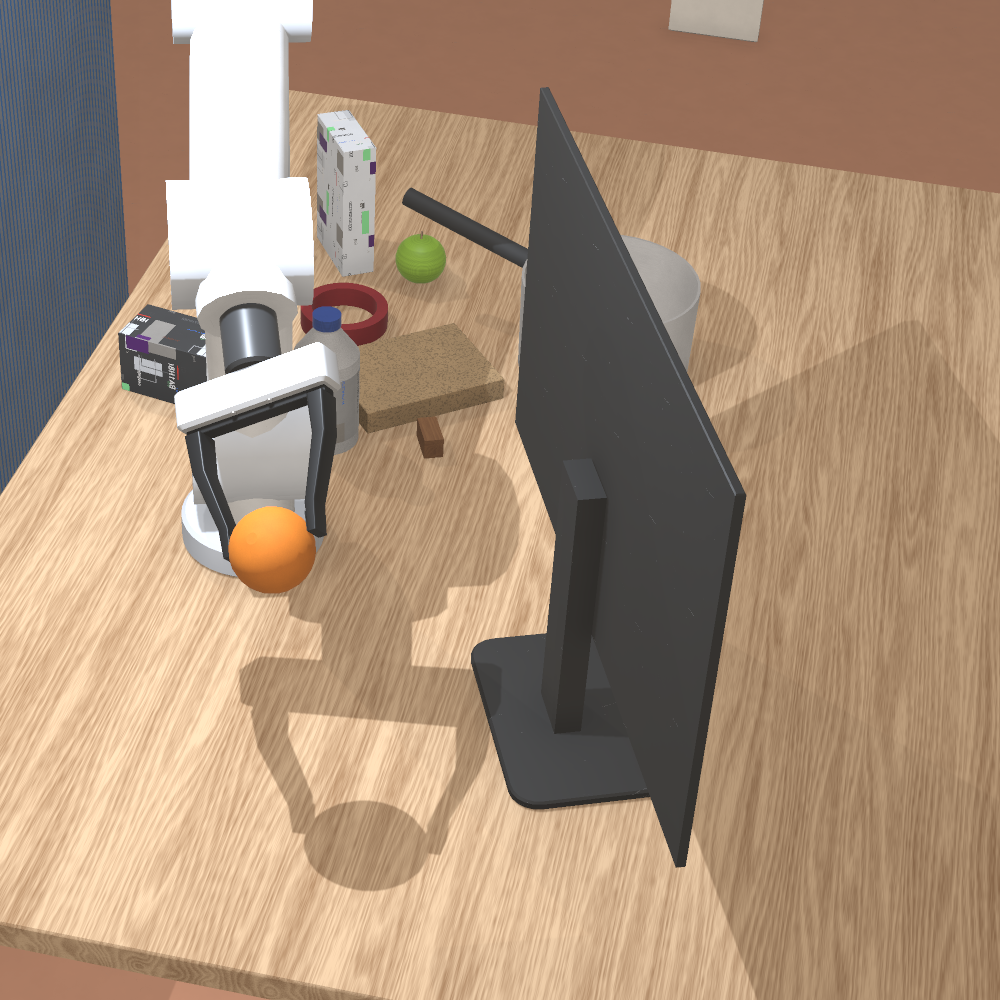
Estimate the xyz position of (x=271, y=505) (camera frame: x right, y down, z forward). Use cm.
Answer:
(-22.4, 0.5, 203.7)

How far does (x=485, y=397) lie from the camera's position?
230.5 cm

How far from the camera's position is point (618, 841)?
1803mm

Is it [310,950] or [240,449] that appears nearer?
[310,950]

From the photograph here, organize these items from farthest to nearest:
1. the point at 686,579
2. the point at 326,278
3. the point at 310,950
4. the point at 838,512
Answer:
the point at 326,278 → the point at 838,512 → the point at 310,950 → the point at 686,579

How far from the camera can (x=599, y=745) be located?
6.171ft

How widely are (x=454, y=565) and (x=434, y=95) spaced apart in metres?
2.63

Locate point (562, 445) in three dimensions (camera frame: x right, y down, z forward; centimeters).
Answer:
(5.6, -4.9, 187.9)

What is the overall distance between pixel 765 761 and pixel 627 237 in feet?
2.42

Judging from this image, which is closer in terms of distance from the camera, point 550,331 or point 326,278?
point 550,331

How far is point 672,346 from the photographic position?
153.0 centimetres

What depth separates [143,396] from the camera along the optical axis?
2.28 metres

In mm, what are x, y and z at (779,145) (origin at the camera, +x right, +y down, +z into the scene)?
(598, -759, 4449)

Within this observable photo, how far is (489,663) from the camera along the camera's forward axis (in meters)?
1.96

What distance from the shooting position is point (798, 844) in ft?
5.95

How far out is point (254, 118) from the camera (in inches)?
68.28

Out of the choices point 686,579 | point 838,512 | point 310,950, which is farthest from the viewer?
point 838,512

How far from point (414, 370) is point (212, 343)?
1.306 ft

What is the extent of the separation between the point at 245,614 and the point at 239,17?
0.58m

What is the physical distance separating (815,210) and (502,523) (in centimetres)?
79.1

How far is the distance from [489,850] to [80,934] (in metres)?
0.35

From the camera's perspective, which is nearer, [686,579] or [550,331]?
[686,579]

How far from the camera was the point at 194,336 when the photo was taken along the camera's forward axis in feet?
7.38
